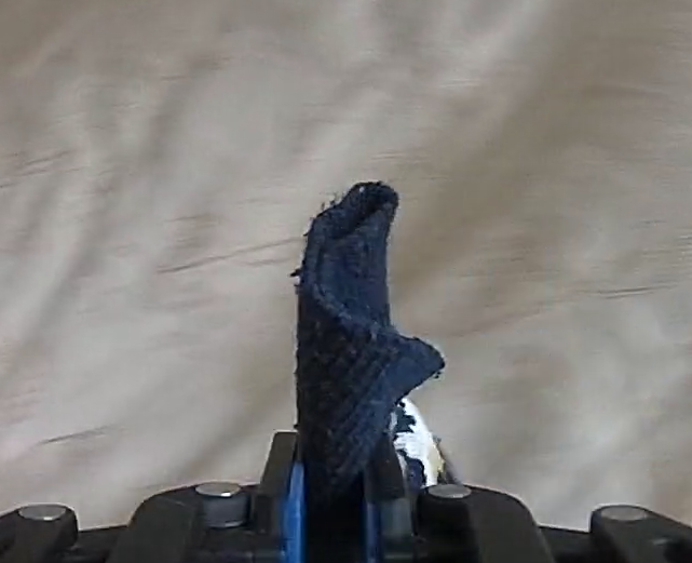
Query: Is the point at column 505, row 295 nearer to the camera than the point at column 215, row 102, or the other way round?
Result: the point at column 505, row 295
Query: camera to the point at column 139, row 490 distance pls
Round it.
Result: 15 inches
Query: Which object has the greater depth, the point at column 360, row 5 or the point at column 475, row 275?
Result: the point at column 360, row 5
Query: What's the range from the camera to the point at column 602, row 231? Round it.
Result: 10 inches
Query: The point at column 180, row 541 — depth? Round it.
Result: 3 inches
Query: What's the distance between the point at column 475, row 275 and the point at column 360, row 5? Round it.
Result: 11 inches
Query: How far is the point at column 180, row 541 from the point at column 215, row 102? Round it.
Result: 19 inches
